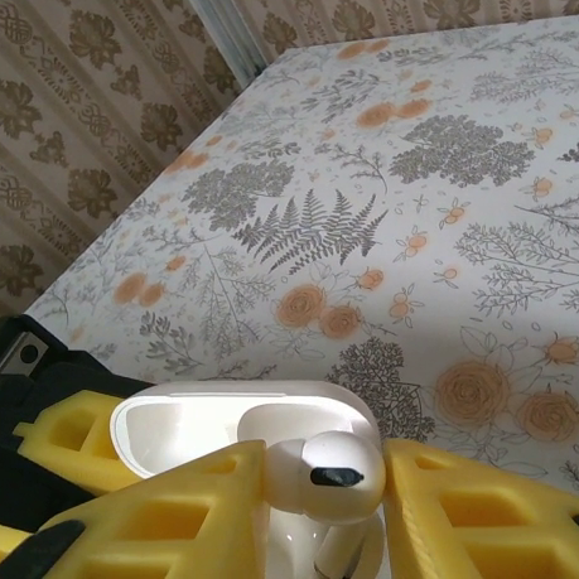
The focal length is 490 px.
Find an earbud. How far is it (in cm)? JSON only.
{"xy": [326, 477], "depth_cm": 8.0}
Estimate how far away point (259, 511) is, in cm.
8.1
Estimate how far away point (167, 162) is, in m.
0.74
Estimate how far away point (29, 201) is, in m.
0.62
